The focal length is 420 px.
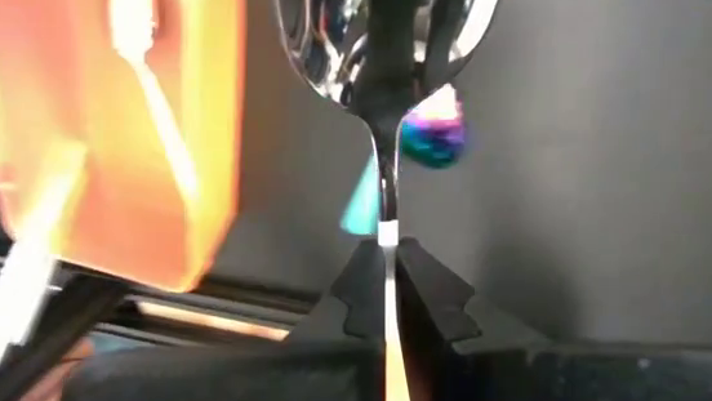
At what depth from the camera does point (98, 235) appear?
0.275 meters

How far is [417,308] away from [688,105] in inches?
8.15

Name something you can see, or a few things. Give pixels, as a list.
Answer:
- metal spoon (364, 17)

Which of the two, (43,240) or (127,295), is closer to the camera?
(43,240)

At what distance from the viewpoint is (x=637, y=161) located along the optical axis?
222 mm

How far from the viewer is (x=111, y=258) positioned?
0.258 metres

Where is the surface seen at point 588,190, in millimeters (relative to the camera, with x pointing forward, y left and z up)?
(235, -130, 6)

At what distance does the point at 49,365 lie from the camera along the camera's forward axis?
28.4cm

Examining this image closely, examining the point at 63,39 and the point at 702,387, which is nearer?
the point at 702,387

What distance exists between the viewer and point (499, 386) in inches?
1.94

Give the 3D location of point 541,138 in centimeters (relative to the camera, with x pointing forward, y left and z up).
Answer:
(22.7, -10.0, 3.4)

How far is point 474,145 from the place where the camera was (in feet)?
0.776

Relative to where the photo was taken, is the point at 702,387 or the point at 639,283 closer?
the point at 702,387

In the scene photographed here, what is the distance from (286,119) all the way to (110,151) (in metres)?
0.137

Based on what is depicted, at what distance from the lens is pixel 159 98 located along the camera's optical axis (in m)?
0.263

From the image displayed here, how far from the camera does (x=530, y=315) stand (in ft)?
0.924

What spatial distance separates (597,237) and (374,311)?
0.226 metres

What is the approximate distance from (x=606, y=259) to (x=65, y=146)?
354 millimetres
